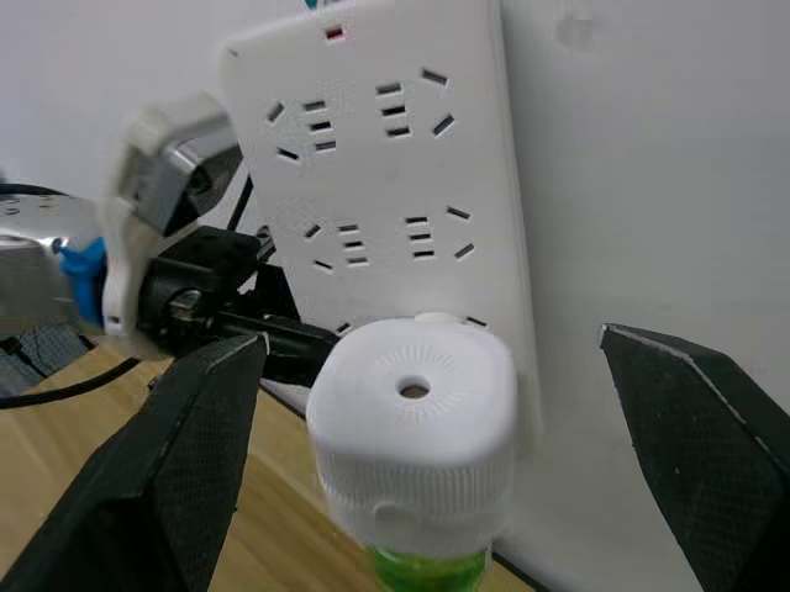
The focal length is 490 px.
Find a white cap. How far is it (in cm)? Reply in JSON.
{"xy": [412, 400], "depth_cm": 12.1}
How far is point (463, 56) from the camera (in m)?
0.122
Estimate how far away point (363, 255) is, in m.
0.159
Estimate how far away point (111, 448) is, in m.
0.064
